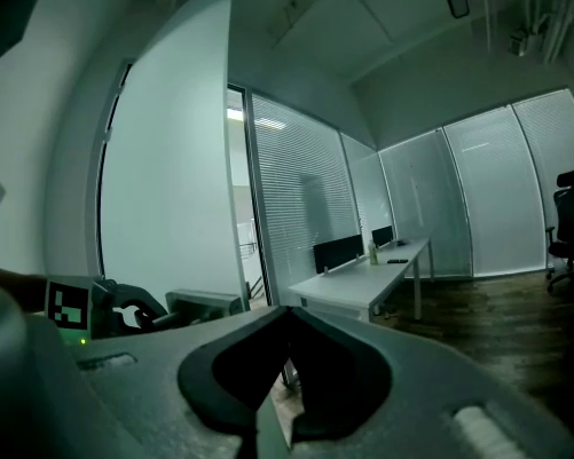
Is pixel <427, 134> in excess of 1 meter from the lens?
a. No
b. Yes
-> b
Is pixel <415, 123> in excess of 1 meter from the lens?
a. Yes
b. No
-> a
Is pixel <324, 104> in excess of 4 meters from the lens?
a. Yes
b. No
-> b
Is pixel <340, 246> in excess of 1 meter from the lens?
a. Yes
b. No
-> a
Is pixel <433, 172> in excess of 3.9 meters from the lens?
a. Yes
b. No
-> b
